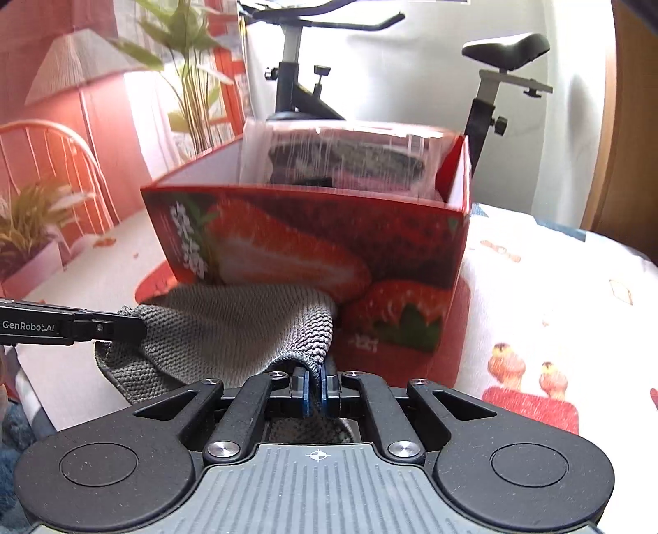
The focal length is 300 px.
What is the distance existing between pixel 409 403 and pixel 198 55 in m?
0.844

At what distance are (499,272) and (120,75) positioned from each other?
0.745 metres

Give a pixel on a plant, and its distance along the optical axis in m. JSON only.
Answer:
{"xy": [188, 74], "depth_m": 0.568}

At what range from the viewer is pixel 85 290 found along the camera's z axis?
374 millimetres

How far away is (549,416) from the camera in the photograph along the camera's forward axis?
16.9 centimetres

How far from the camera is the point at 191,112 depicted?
623 mm

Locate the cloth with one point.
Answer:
[230,324]

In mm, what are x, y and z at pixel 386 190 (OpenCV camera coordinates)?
(86, -115, 346)

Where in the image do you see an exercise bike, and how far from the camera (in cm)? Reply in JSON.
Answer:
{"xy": [287, 88], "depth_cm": 81.8}

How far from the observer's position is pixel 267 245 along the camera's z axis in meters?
0.242

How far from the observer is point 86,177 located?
446 mm

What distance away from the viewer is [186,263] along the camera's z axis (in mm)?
318

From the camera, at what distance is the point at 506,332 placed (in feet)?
0.788

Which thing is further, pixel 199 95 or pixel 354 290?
pixel 199 95

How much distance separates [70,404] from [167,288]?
0.189 metres

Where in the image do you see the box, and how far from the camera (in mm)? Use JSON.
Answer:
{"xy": [329, 235], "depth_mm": 209}

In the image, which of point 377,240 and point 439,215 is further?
point 377,240

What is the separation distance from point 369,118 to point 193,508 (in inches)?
48.60

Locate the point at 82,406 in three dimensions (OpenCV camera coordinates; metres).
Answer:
(-0.229, 0.118, 0.222)

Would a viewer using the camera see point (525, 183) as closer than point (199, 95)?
No

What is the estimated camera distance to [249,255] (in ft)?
0.855
